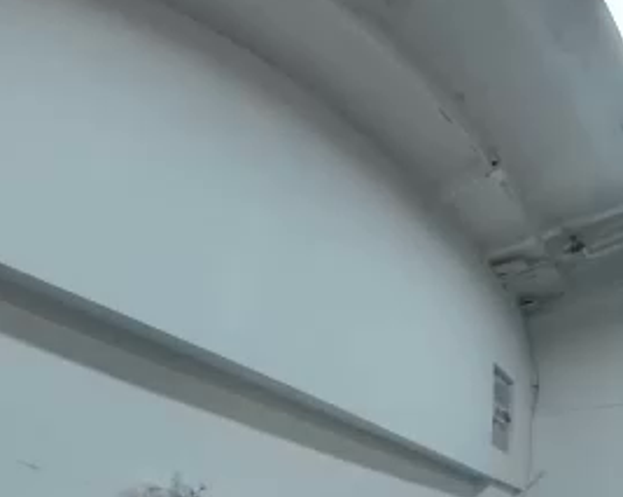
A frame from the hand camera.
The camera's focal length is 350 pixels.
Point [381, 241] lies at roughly 76 inches from the camera.
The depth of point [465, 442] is 76 inches.
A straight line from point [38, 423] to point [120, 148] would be 37 inches long.
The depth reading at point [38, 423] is 27 inches.
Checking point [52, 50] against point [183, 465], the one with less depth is point [183, 465].
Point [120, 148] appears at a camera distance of 43 inches.
